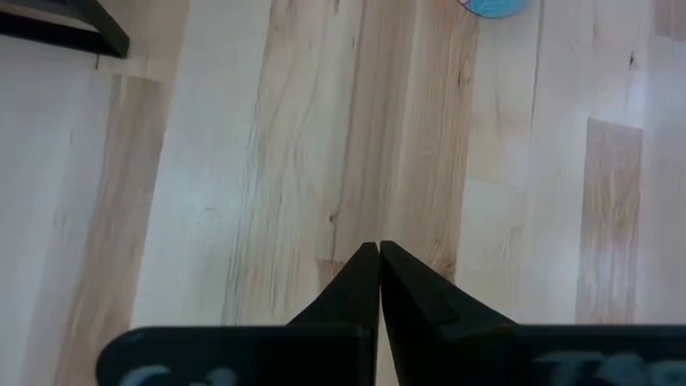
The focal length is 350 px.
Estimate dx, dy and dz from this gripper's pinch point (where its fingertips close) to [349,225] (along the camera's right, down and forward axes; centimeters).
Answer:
(-0.8, -0.2, 9.1)

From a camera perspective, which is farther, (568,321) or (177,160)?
(568,321)

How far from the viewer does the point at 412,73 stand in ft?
0.704

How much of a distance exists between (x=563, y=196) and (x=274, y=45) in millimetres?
207

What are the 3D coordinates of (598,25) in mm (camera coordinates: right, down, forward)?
(179, -122, 244)

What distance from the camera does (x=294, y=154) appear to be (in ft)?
0.648

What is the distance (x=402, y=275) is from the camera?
80 millimetres

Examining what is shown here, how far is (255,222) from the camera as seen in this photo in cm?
19.1

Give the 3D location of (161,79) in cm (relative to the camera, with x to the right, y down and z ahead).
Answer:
(-10.0, -6.3, 18.7)

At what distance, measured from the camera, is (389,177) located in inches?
8.15

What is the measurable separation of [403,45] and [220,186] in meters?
0.139

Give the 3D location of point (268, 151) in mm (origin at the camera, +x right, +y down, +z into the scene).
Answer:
(-44, -25, 195)

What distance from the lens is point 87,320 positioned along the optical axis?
17.2 centimetres

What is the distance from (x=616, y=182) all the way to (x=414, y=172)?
5.85 inches

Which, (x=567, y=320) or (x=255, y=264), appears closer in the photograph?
(x=255, y=264)

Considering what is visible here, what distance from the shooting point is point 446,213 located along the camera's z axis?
21.2cm

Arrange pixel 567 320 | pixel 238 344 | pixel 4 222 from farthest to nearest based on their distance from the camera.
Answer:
pixel 567 320
pixel 4 222
pixel 238 344

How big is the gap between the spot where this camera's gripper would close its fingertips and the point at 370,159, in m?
0.105

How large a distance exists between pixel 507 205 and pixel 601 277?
0.084m

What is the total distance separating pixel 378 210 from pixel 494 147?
0.287ft

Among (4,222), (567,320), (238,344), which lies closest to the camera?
(238,344)

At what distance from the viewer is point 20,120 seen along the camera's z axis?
172 mm

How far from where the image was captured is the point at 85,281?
0.173 meters

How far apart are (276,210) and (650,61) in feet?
0.942

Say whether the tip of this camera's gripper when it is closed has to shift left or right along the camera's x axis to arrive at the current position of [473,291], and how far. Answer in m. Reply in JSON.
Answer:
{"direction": "right", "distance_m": 0.067}

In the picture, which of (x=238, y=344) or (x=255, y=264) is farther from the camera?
(x=255, y=264)

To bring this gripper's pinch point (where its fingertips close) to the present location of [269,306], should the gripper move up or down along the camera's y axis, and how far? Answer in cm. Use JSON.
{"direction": "down", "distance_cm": 4.1}
